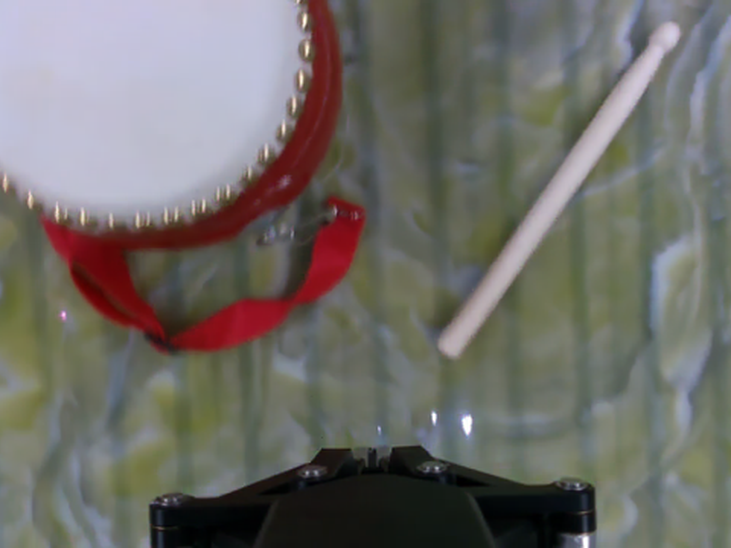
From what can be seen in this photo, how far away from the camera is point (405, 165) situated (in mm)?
405

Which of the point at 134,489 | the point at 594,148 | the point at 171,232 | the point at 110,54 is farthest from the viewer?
the point at 134,489

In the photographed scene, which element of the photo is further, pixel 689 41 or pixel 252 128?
pixel 689 41

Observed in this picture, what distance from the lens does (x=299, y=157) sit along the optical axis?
0.328m

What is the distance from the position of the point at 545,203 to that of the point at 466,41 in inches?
4.09

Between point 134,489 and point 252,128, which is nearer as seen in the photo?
point 252,128

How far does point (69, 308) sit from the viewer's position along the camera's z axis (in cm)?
41.7

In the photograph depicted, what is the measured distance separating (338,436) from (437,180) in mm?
165

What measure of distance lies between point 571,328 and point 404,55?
18.8 centimetres

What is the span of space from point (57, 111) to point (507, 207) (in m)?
0.242

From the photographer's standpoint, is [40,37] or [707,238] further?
[707,238]

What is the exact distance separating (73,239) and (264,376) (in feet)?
0.441

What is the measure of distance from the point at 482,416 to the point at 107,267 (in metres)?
0.237

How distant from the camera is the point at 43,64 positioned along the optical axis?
11.58 inches

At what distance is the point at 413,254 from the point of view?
40.8 cm

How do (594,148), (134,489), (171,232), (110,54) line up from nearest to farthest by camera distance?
(110,54)
(171,232)
(594,148)
(134,489)

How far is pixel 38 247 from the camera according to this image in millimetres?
416

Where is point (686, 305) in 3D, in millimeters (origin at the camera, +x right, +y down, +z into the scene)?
(189, 18, 403)

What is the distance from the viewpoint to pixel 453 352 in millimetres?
403

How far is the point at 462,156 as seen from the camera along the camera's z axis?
1.324ft

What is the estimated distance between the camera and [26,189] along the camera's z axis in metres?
0.302

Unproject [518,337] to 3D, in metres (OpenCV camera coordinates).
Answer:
(0.091, 0.038, 0.408)

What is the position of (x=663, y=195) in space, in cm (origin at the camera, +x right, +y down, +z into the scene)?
(17.3, -4.6, 40.0)
